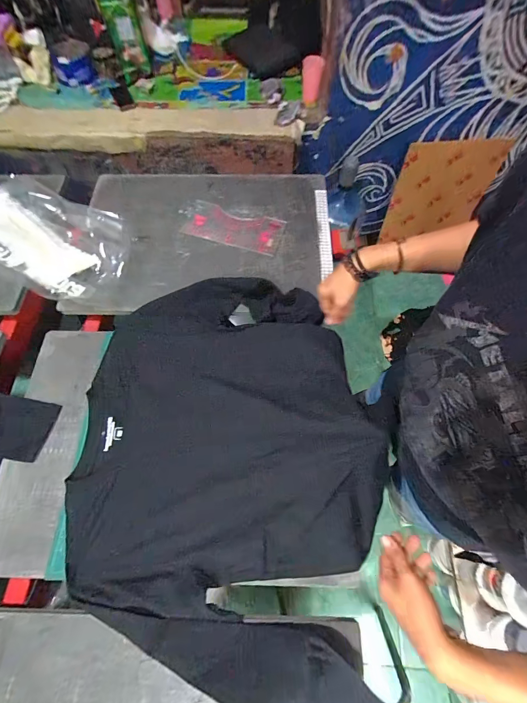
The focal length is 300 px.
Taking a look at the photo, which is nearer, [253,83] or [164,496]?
[164,496]

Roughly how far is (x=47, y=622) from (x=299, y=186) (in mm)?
1037

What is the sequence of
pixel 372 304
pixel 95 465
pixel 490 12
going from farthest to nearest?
pixel 372 304
pixel 490 12
pixel 95 465

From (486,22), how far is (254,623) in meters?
1.643

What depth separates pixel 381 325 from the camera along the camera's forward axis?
1.637 meters

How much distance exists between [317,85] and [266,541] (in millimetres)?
1553

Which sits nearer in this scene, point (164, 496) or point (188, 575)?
point (188, 575)

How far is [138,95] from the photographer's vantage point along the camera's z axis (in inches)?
50.06

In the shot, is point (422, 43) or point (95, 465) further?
point (422, 43)

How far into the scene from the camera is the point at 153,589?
48.2 centimetres

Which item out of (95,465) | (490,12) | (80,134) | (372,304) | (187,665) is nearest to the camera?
(187,665)

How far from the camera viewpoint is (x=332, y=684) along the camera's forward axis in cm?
41.4

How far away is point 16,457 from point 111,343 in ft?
0.877

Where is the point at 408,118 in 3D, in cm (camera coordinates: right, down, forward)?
(58.2, -93.2, 117.5)

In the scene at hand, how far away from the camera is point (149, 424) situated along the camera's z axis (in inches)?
23.20

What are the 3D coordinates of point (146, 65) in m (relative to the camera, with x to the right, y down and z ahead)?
(-0.560, -1.376, 1.411)

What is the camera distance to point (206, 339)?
25.76 inches

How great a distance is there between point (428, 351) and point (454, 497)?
16.6cm

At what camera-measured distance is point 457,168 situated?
52.38 inches

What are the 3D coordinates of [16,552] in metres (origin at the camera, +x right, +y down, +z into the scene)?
(-0.419, 0.340, 0.520)

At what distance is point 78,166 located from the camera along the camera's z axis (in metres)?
1.414

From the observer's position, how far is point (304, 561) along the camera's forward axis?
1.619 feet

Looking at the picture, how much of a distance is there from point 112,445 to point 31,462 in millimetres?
151
